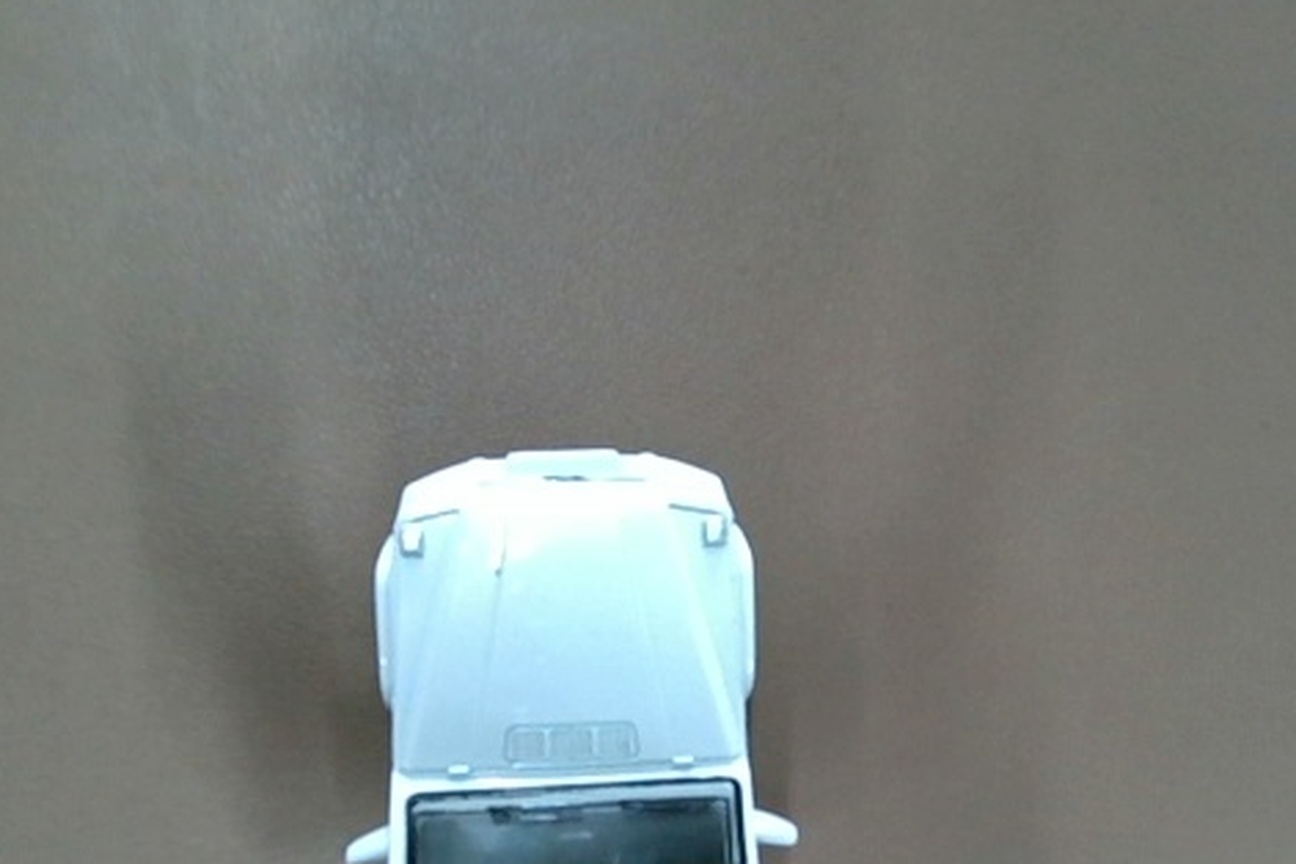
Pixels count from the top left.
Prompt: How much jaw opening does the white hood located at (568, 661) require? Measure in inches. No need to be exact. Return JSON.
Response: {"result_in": 2}

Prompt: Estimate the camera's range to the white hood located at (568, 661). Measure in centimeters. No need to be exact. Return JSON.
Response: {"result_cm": 13}

